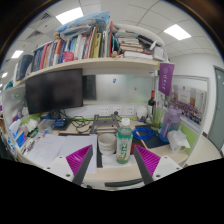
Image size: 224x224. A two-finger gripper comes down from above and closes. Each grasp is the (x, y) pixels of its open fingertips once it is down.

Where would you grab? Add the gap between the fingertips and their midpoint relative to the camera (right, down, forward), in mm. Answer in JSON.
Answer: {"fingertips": [[116, 128], [134, 128]], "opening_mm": 63, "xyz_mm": [46, 58, 296]}

